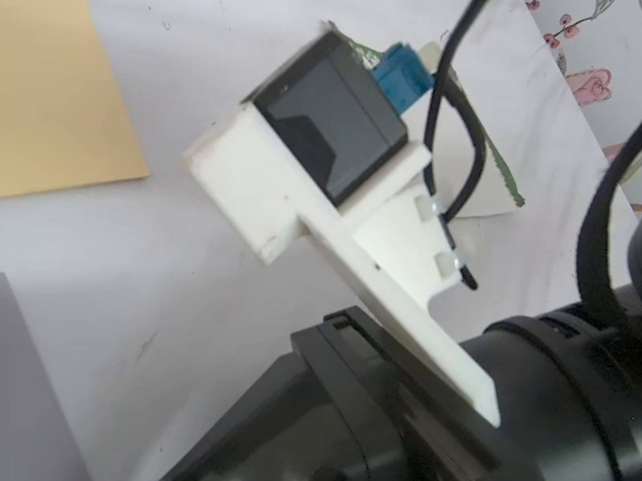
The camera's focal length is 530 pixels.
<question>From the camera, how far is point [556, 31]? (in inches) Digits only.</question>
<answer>31.3</answer>
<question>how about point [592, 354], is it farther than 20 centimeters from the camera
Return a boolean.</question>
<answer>false</answer>
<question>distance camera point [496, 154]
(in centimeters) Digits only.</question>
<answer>45.6</answer>
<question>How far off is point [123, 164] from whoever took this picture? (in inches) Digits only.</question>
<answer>7.9</answer>
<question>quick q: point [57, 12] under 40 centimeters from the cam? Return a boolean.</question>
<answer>true</answer>
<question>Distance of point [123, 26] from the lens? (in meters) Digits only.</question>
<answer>0.228</answer>
